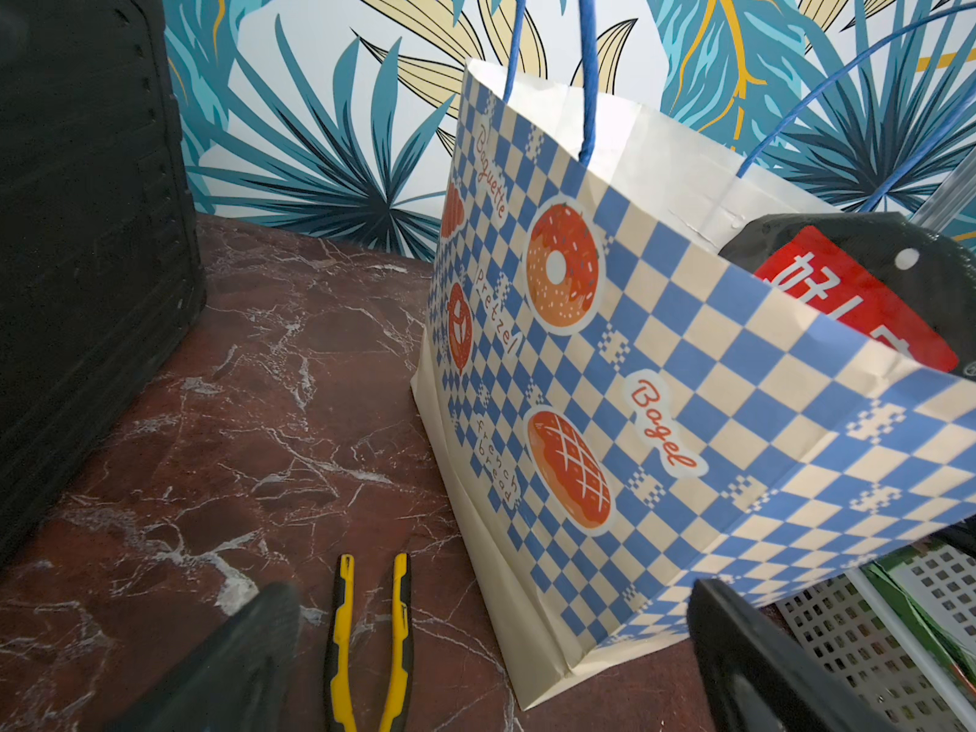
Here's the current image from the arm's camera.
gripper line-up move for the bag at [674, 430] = Right by 5.7 centimetres and up by 1.2 centimetres.
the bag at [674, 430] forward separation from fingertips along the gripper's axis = 4.4 centimetres.
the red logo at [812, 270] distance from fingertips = 22.8 centimetres.
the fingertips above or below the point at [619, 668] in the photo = Above.
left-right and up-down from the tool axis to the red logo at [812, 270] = Right by 16.8 centimetres and up by 3.2 centimetres.
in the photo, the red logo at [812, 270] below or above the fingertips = Above.
